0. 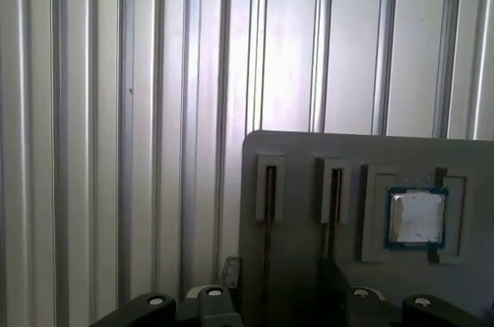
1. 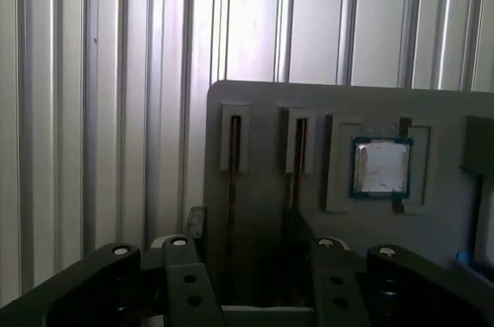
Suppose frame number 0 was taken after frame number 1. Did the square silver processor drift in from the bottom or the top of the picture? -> the top
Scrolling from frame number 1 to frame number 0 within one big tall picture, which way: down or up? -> up
